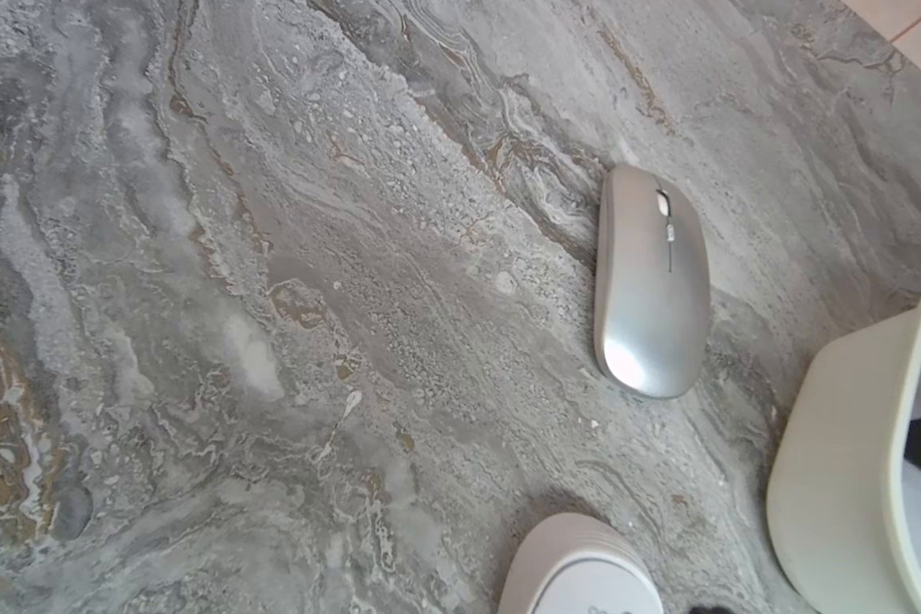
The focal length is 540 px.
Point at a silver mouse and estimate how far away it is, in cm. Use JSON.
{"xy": [652, 260], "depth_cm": 24.3}
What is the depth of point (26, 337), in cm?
17.4
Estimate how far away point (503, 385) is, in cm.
22.7
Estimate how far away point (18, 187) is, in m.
0.186
